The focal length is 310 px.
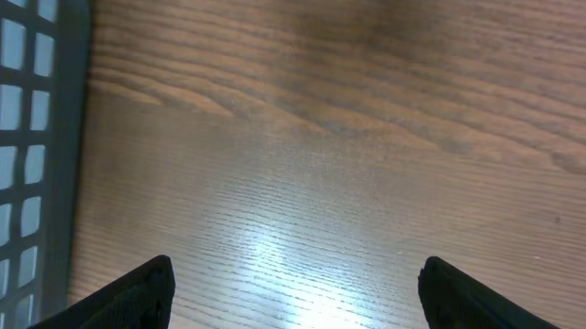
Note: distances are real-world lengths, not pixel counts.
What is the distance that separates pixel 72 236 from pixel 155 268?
23.2 centimetres

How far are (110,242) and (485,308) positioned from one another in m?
0.282

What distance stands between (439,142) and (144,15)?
25.2 cm

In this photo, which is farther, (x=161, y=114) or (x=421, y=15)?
(x=161, y=114)

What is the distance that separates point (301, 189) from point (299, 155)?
0.028 meters

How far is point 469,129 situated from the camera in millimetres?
227

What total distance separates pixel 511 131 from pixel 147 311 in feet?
0.834

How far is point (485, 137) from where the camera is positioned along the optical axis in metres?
0.226

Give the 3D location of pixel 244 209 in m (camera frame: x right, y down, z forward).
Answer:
(-0.039, 0.037, 0.248)

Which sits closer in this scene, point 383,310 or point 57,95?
point 57,95

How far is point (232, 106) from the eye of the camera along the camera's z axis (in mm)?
243

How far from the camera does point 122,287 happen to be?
74 mm

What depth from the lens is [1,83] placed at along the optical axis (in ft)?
0.560

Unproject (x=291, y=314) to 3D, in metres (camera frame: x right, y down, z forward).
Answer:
(-0.001, 0.123, 0.250)

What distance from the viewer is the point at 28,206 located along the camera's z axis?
20.4cm

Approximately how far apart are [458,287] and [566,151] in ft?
0.728

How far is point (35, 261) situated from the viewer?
220mm

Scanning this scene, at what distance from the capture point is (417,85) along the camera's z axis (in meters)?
0.228

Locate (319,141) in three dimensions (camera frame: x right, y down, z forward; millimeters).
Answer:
(21, -17, 238)

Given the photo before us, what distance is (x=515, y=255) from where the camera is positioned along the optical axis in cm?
23.0
